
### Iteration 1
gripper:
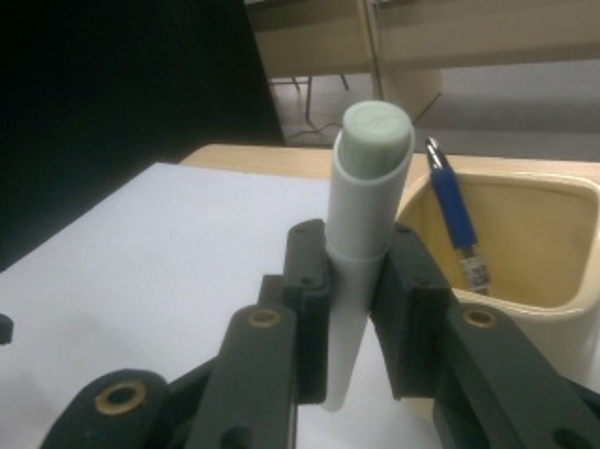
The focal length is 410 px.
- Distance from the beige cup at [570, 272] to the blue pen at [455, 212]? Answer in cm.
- Around 6.3 cm.

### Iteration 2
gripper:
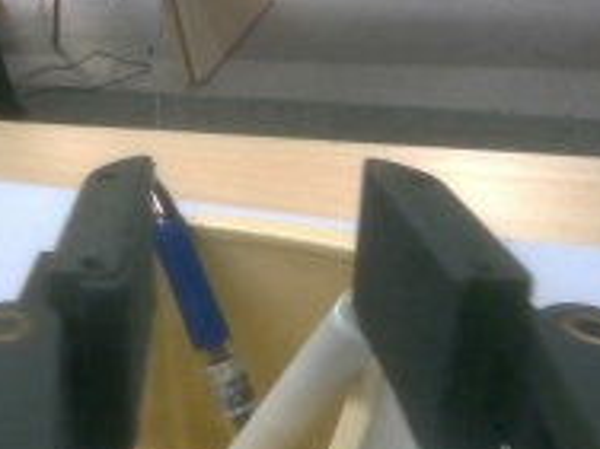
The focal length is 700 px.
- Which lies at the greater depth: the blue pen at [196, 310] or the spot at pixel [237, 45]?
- Probably the spot at pixel [237, 45].
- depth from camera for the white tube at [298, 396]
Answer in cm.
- About 16.5 cm.
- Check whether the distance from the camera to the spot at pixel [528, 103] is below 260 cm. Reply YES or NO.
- YES
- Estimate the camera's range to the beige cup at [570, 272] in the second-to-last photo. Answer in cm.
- 18.8 cm, roughly.
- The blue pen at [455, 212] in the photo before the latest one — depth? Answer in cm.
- Roughly 18.8 cm from the viewpoint.
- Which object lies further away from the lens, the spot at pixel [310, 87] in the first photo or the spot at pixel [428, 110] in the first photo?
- The more distant is the spot at pixel [310, 87] in the first photo.
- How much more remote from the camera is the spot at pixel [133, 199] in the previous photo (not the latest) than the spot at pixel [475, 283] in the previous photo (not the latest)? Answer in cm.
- The spot at pixel [133, 199] in the previous photo (not the latest) is farther by 36.4 cm.
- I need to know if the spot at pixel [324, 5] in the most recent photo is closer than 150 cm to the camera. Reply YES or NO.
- NO
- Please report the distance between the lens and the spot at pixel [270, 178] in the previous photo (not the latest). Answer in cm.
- About 49.0 cm.
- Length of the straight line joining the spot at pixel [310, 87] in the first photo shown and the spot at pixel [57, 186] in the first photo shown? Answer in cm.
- Somewhere around 192.6 cm.
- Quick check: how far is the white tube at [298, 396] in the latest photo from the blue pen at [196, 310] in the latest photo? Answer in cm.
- It comes to 4.8 cm.
